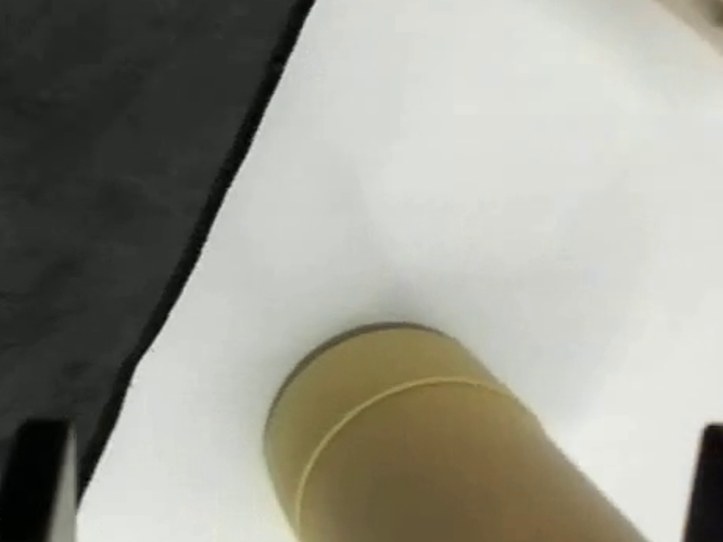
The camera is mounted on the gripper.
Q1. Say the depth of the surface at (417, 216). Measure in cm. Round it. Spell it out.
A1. forty-two centimetres

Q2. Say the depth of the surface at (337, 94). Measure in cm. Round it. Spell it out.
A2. thirty-nine centimetres

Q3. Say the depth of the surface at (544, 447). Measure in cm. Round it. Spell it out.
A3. thirty-eight centimetres

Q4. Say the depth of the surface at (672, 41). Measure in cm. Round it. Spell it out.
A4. forty-three centimetres

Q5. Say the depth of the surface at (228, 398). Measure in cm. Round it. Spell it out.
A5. forty-two centimetres

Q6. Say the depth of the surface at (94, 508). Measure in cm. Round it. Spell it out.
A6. forty-two centimetres

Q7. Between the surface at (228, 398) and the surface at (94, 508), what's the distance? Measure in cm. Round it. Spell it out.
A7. seven centimetres

